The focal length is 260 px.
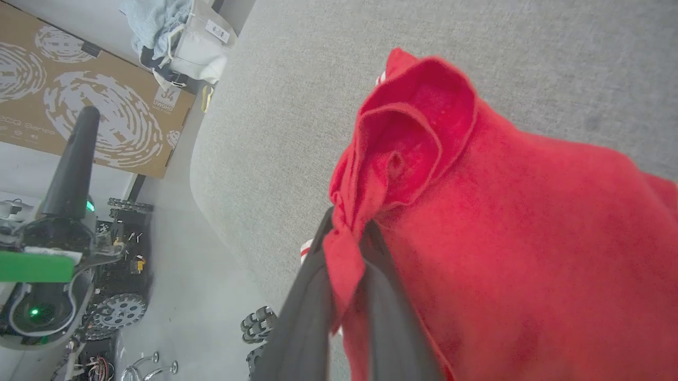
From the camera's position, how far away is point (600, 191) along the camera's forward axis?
9.8cm

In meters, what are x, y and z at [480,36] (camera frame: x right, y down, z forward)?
(0.084, -0.091, 0.152)

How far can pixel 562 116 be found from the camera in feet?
0.397

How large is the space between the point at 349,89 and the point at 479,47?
9.2 cm

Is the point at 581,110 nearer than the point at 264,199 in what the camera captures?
Yes

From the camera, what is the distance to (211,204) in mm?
339

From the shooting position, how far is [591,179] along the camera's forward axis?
3.94 inches

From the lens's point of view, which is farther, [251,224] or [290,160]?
[251,224]

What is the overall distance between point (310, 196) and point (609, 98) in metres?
0.186

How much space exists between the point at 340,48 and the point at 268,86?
4.01 inches

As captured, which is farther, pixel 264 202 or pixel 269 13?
pixel 269 13

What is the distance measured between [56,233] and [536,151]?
298 millimetres

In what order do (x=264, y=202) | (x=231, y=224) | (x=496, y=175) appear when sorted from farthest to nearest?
(x=231, y=224)
(x=264, y=202)
(x=496, y=175)

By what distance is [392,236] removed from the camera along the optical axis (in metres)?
0.130

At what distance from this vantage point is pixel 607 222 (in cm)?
9.6

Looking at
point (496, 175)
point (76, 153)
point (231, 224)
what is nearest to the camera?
point (496, 175)

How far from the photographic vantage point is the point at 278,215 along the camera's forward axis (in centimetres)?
24.5

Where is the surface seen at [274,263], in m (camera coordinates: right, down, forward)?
(-0.060, 0.069, 0.242)

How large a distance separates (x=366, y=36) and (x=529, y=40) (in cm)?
11.6

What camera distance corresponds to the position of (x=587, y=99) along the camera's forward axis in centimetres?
11.6

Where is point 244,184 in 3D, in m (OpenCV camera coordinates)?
(-0.105, -0.005, 0.290)

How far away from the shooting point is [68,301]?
0.655 feet

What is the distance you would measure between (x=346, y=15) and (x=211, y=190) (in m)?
0.261
